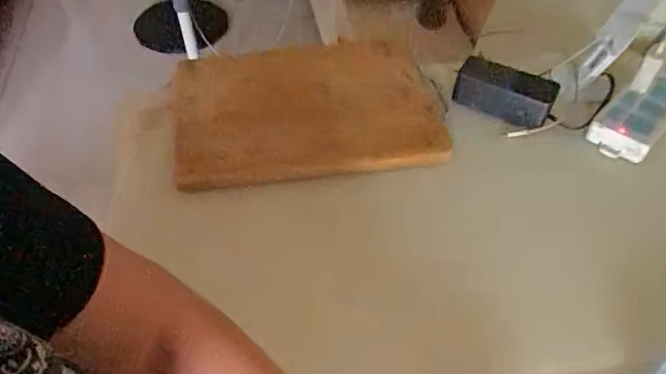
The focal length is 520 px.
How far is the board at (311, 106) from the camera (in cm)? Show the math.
Endpoints: (174, 129), (438, 97)
Actual size ≈ 37.4 cm
Size in pixels = √((438 − 174)² + (129 − 97)²) = 266 px
Depth = focal length × actual size / size in pixels = 520 × 37.4 / 266 = 73.1 cm
